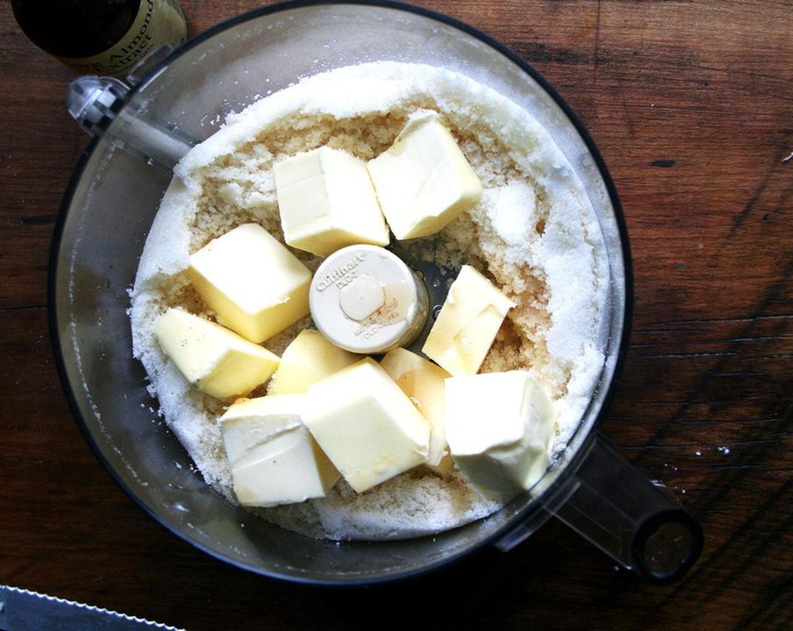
- Across, is the food processor handle located at [631, 516] bigger than 5 centimetres?
A. Yes
B. No
- B. No
- How far is the butter cube located at [366, 425] from me, looking through this camera?
A. 110.8 centimetres
B. 41.5 centimetres
C. 67.8 centimetres
D. 25.4 centimetres
- B. 41.5 centimetres
- Could you tell me whether the butter cube located at [366, 425] would fit into a gap 7.8 centimetres wide?
A. Yes
B. No
- A. Yes
- What is the distance between the camera and the food processor handle located at [631, 516]?
A. 64.3 centimetres
B. 38.4 centimetres
- B. 38.4 centimetres
